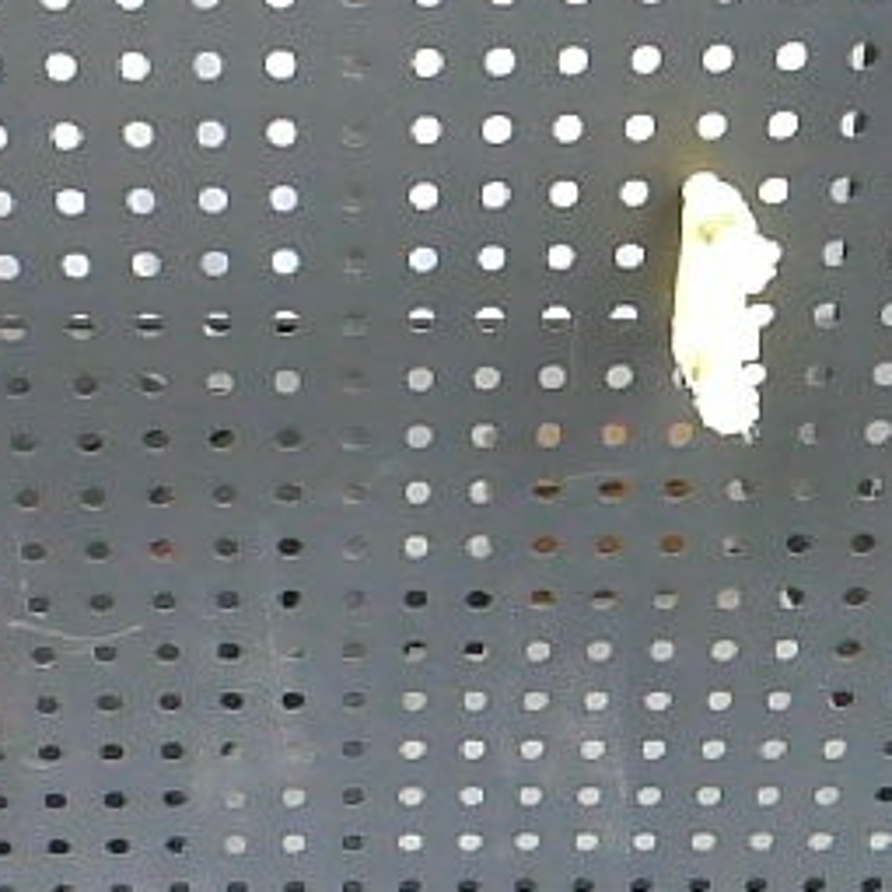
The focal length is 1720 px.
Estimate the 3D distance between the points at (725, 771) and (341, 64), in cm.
22.0
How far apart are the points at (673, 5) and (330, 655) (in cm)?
18.5
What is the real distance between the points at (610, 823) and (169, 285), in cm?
19.6
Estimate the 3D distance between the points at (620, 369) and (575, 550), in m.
0.051
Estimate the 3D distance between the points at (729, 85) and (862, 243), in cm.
5.2
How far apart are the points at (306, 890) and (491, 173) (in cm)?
21.6
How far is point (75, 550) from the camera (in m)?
0.425
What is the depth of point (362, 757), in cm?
45.6
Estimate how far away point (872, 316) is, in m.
0.403
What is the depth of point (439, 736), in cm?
45.2
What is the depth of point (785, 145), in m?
0.383
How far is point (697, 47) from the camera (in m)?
0.371
